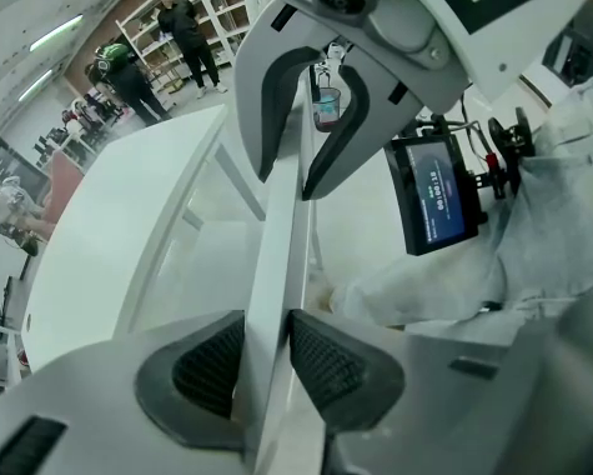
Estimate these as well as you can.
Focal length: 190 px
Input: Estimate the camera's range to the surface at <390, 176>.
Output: 1.104 m
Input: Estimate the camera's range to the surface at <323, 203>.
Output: 1.101 m
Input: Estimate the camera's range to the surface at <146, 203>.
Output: 0.274 m
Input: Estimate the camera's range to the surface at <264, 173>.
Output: 0.132 m
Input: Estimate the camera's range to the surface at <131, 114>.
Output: 1.590 m
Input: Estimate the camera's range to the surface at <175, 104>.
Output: 2.264 m
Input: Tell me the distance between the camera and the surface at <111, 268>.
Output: 0.228 m
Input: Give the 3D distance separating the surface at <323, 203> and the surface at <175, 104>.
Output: 3.171 m
